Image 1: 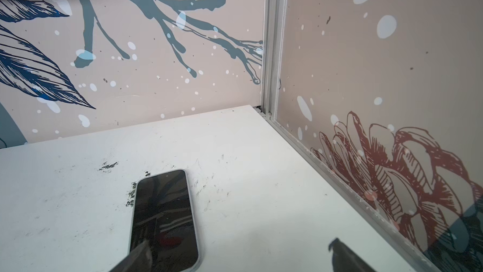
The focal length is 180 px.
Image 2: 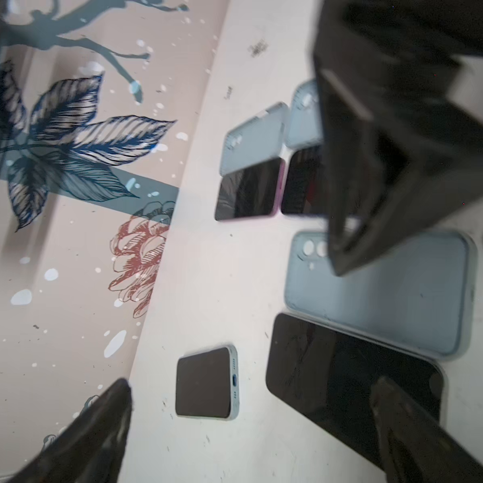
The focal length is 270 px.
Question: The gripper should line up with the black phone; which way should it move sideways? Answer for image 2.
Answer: Right

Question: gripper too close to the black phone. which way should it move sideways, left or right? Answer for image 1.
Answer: Right

